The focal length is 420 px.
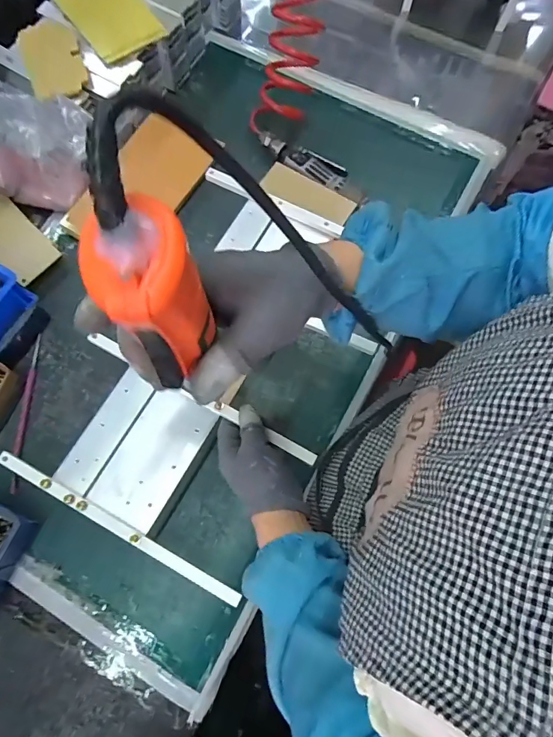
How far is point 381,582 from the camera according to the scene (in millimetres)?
218

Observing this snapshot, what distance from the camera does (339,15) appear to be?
29.25 inches

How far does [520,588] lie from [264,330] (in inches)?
6.66

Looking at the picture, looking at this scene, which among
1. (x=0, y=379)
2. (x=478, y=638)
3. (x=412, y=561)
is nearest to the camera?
(x=478, y=638)

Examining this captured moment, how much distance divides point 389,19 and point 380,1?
149mm

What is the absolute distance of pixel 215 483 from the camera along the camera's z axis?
1.602 ft

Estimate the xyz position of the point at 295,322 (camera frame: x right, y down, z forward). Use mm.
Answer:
(11, -27, 257)

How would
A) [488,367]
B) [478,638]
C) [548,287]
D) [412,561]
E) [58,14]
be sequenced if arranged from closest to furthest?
[478,638] < [412,561] < [488,367] < [548,287] < [58,14]

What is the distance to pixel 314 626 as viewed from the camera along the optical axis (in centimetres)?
30.8

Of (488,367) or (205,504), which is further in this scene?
(205,504)

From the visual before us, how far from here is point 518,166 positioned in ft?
2.55

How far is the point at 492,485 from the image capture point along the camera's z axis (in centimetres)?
19.5

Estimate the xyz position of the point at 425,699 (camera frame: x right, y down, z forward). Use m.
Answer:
(0.061, 0.136, 0.170)

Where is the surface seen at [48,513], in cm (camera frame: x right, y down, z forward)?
(-26.5, 16.9, 46.9)

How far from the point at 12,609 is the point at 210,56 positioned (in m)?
0.85

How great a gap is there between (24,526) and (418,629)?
44.0 cm

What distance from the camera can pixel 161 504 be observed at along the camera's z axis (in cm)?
43.1

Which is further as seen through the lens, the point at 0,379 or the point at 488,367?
the point at 0,379

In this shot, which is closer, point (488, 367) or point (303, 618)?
point (488, 367)

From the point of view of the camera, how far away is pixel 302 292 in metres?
0.26

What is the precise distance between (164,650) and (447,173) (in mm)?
733

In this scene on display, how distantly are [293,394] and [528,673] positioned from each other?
0.39 meters

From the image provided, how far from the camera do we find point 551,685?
0.479ft
